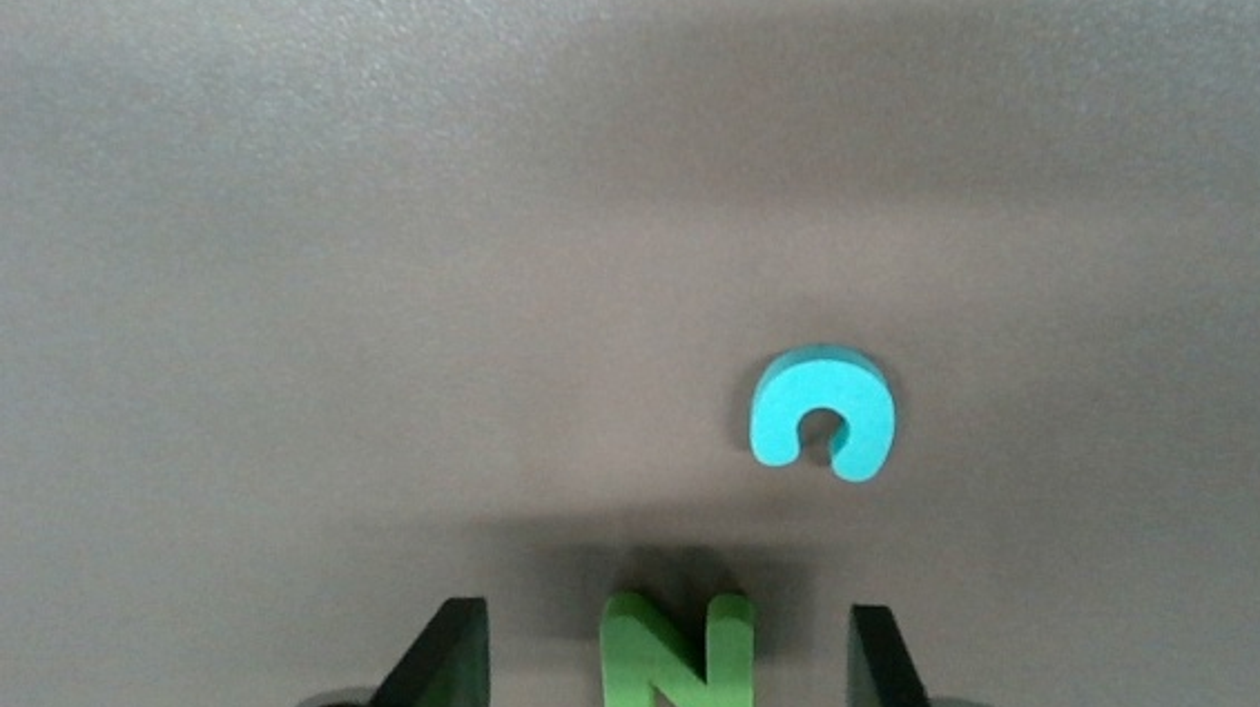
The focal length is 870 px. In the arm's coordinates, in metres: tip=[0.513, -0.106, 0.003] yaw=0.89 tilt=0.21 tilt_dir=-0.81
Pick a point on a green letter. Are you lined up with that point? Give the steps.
Green letter: pixel (647, 656)
Going straight down, the gripper lands at: (667, 658)
Error right in the image ≈ -0.004 m
Error up in the image ≈ 0.000 m
Image right, in the arm's axes = (cos(yaw), sin(yaw)) = (cos(0.89), sin(0.89)) = (0.629, 0.777)
Image up, in the arm's axes = (-sin(yaw), cos(yaw)) = (-0.777, 0.629)
Move = error right * image right + error up * image up = -0.004 * (0.629, 0.777) + 0.000 * (-0.777, 0.629) = (-0.003, -0.003) m
Goal = tip + move = (0.513, -0.106) + (-0.003, -0.003) = (0.510, -0.109) m
Length of the move = sqrt((-0.003)^2 + (-0.003)^2) = 0.004 m
Lined up (within 0.02 m)? 0.004 < 0.02, so yes
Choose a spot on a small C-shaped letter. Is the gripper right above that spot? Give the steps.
Small C-shaped letter: pixel (815, 378)
Going straight down, the gripper lands at: (667, 658)
Error right in the image ≈ 0.027 m
Error up in the image ≈ 0.057 m
Image right, in the arm's axes = (cos(yaw), sin(yaw)) = (cos(0.89), sin(0.89)) = (0.629, 0.777)
Image up, in the arm's axes = (-sin(yaw), cos(yaw)) = (-0.777, 0.629)
Move = error right * image right + error up * image up = 0.027 * (0.629, 0.777) + 0.057 * (-0.777, 0.629) = (-0.027, 0.057) m
Goal = tip + move = (0.513, -0.106) + (-0.027, 0.057) = (0.486, -0.049) m
Length of the move = sqrt((-0.027)^2 + 0.057^2) = 0.063 m
Lined up (within 0.02 m)? 0.063 >= 0.02, so no
